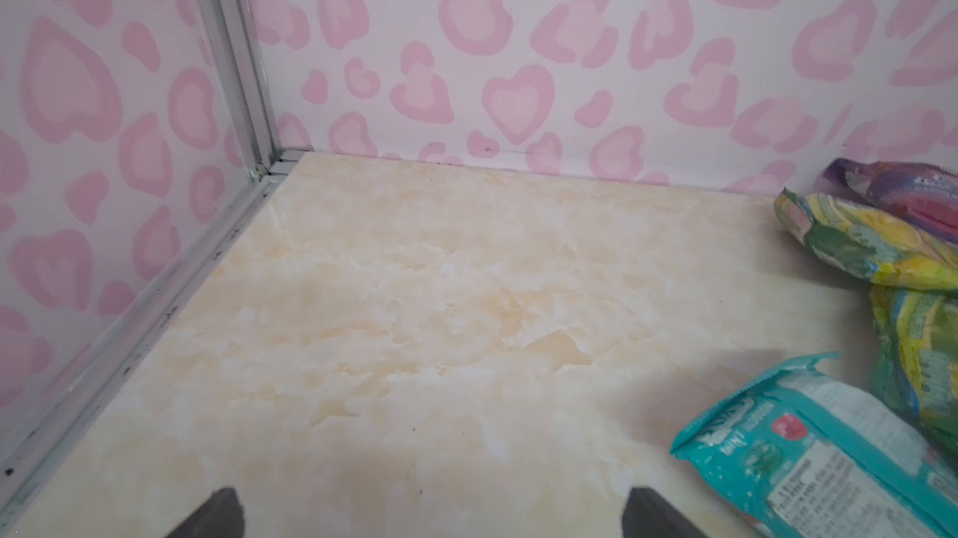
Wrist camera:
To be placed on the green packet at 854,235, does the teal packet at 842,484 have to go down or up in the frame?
Up.
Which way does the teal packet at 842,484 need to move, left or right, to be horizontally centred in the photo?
Left.
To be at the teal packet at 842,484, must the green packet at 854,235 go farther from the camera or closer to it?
Closer.
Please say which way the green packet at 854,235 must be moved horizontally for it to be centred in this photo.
Left.
